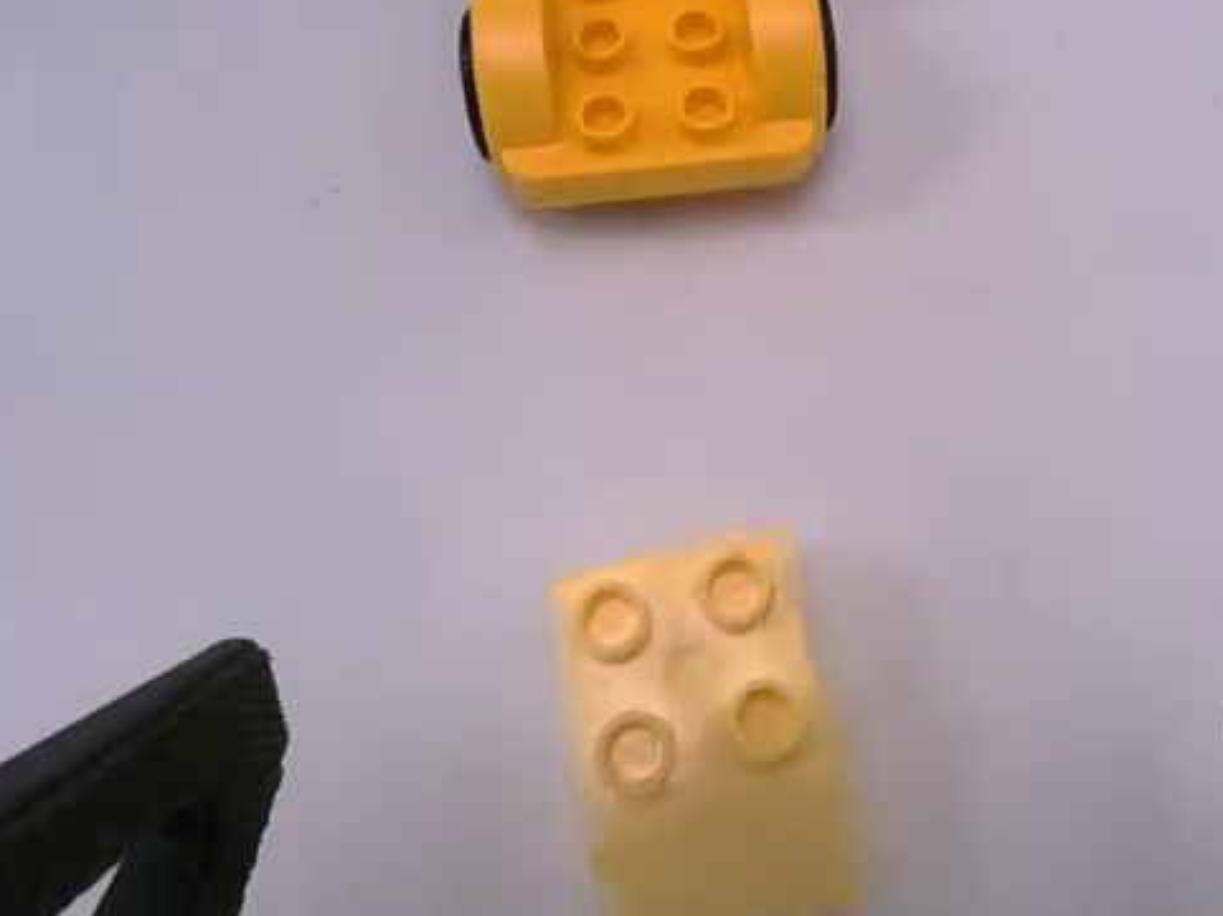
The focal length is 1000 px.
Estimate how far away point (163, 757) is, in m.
0.077
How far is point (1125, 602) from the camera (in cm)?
15.0
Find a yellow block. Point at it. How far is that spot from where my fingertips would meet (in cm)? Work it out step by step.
Where the fingertips would meet: pixel (756, 691), depth ≈ 9.5 cm
Yellow block: pixel (709, 759), depth ≈ 12.2 cm
Forward = object depth − fingertip depth = 12.2 − 9.5 = 2.7 cm
Right of the fingertips ≈ -0.6 cm
Down from the fingertips ≈ 1.9 cm
Straight-line distance = √(forward² + right² + down²) = √(2.7² + (-0.6)² + 1.9²) = 3.4 cm
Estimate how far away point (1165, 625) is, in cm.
14.8
